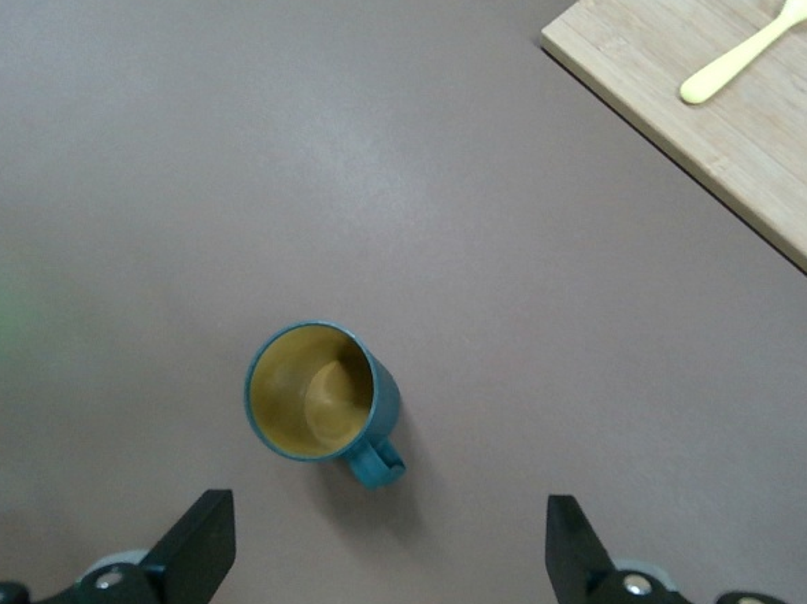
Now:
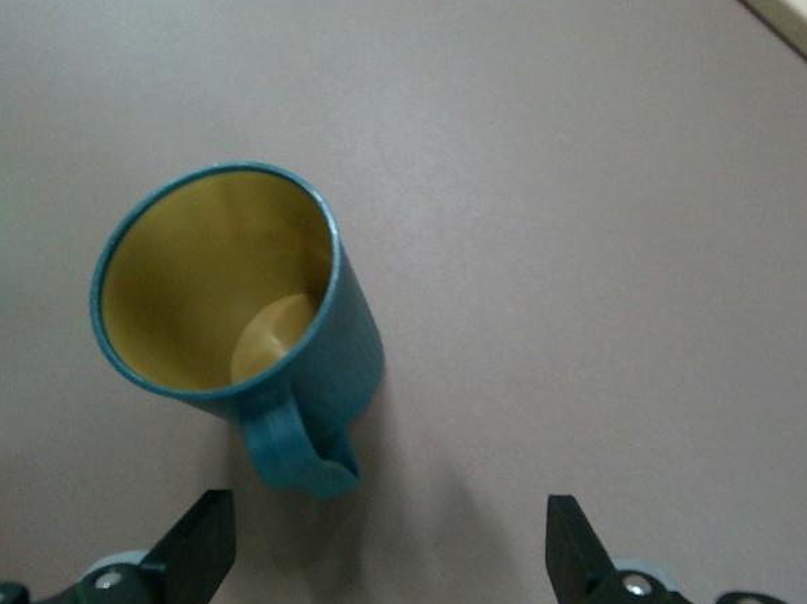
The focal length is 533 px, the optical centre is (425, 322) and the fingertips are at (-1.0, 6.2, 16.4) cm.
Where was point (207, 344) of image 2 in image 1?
[292, 412]
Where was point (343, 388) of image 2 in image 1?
[384, 421]
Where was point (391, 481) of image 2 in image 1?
[422, 463]
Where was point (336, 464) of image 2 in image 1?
[396, 467]
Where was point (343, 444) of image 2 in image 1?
[390, 449]
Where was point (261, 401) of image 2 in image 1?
[354, 450]
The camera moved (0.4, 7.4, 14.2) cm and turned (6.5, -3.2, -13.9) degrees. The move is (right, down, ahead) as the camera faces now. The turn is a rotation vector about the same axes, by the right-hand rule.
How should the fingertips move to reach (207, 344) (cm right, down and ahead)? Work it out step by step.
Match in image 1: (292, 412)
Lens distortion: small
With the camera's turn undone = (292, 412) rotated by (-6.5, 3.2, 13.9) degrees = (295, 442)
Parallax in y = 442 - 344 = 98 px
Pixels from centre = 442 - 322 = 120 px
Depth = (focal length * move down - pixels from centre * move ahead) / parallax = (533 * 7.4 - 120 * 14.2) / 98 = (3944.2 - 1704) / 98 = 2240.2 / 98 = 22.9 cm
Right of the camera = (x - centre x) * depth / focal length = (207 - 425) * 22.9 / 533 = -9.4 cm
Down from the camera = (y - centre y) * depth / focal length = (344 - 322) * 22.9 / 533 = 0.9 cm
Offset = (right, down, depth) - fingertips = (-9.4, 0.9, 22.9) - (-1.0, 6.2, 16.4) = (-8.4, -5.3, 6.5) cm
Is that point where the fingertips would close? no
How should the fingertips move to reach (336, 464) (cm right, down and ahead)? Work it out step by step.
Match in image 1: (396, 467)
Lens distortion: small
With the camera's turn undone = (396, 467) rotated by (-6.5, 3.2, 13.9) degrees = (382, 525)
Parallax in y = 525 - 464 = 61 px
Pixels from centre = 525 - 322 = 203 px
Depth = (focal length * move down - pixels from centre * move ahead) / parallax = (533 * 7.4 - 203 * 14.2) / 61 = (3944.2 - 2882.6) / 61 = 1061.6 / 61 = 17.4 cm
Right of the camera = (x - centre x) * depth / focal length = (336 - 425) * 17.4 / 533 = -2.9 cm
Down from the camera = (y - centre y) * depth / focal length = (464 - 322) * 17.4 / 533 = 4.6 cm
Offset = (right, down, depth) - fingertips = (-2.9, 4.6, 17.4) - (-1.0, 6.2, 16.4) = (-1.9, -1.6, 1.0) cm
Is that point where the fingertips would close? maybe
